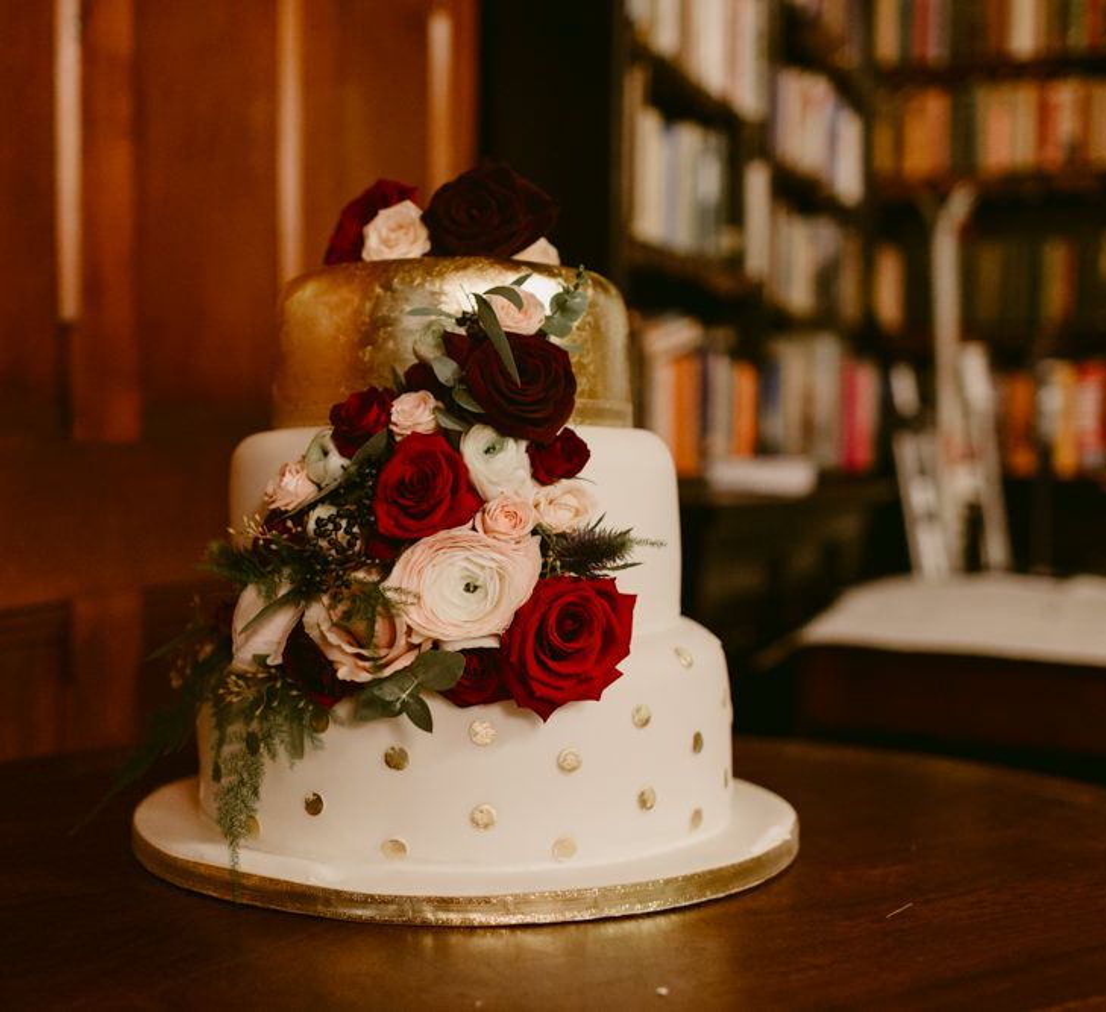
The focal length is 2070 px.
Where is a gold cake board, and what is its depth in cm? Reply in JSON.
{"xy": [469, 891], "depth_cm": 95.5}
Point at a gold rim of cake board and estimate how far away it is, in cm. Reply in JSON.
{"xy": [468, 906], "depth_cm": 94.4}
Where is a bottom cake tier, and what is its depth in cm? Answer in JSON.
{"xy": [513, 777], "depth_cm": 98.8}
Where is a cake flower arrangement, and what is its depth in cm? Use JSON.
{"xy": [416, 524], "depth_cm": 95.8}
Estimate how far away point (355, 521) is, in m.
0.984
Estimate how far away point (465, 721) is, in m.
0.979
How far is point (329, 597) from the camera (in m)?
0.972
